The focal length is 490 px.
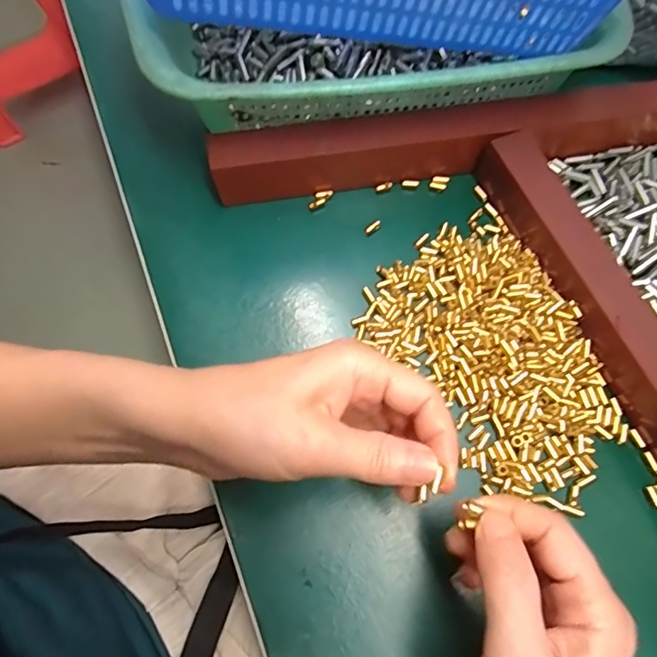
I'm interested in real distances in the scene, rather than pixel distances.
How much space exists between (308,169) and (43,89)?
4.257 feet

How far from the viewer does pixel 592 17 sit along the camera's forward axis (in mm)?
257

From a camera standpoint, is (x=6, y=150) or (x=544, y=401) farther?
(x=6, y=150)

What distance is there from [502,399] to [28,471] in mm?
397

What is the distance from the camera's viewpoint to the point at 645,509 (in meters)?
0.249

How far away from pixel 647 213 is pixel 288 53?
0.817 feet

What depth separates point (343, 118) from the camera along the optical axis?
299mm

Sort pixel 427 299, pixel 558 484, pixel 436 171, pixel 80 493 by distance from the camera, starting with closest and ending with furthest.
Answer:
pixel 558 484 < pixel 427 299 < pixel 436 171 < pixel 80 493

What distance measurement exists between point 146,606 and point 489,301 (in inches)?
13.16

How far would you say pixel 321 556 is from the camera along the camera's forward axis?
9.66 inches

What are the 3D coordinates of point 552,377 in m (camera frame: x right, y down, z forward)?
(0.126, 0.027, 0.265)

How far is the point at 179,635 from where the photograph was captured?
14.77 inches

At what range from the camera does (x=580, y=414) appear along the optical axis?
0.262m

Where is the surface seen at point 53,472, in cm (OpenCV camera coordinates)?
(-22.8, 12.1, 43.3)

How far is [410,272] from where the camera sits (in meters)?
0.295

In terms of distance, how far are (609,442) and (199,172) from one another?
11.46 inches

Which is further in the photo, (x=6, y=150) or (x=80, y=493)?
(x=6, y=150)

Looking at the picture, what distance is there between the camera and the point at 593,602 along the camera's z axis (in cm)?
17.0

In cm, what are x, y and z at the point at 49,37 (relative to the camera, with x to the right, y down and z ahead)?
(-65.8, -69.2, 120.6)

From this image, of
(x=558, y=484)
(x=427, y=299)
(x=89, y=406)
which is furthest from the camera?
(x=427, y=299)

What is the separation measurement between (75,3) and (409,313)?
36.8 cm

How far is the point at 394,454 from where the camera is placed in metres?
0.189

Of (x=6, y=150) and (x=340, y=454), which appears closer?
(x=340, y=454)
